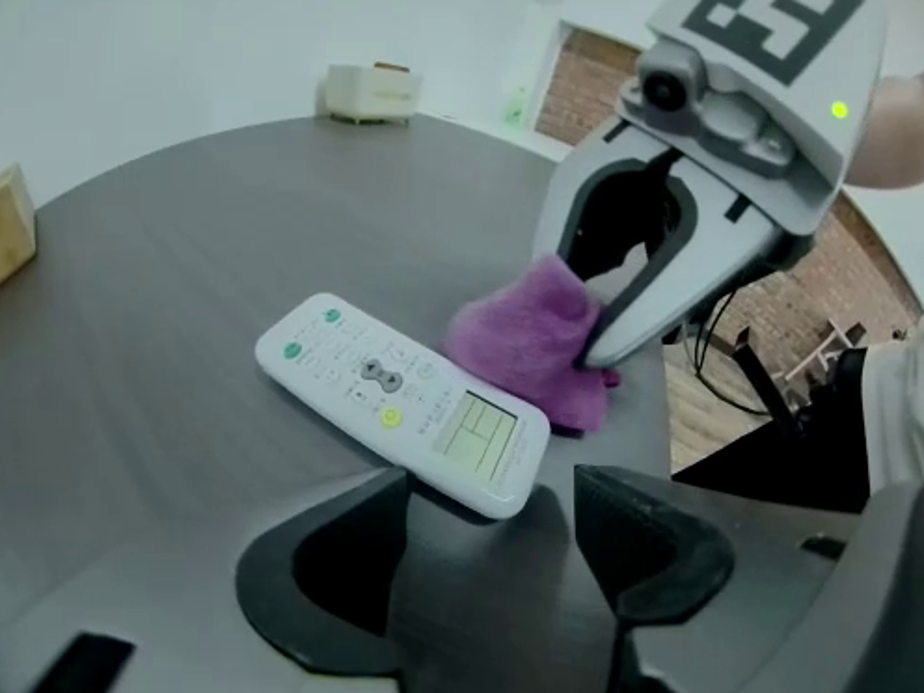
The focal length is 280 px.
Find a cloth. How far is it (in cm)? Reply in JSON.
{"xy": [526, 343], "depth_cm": 10.2}
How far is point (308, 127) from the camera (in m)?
0.439
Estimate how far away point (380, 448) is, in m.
0.094
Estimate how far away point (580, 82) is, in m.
1.290
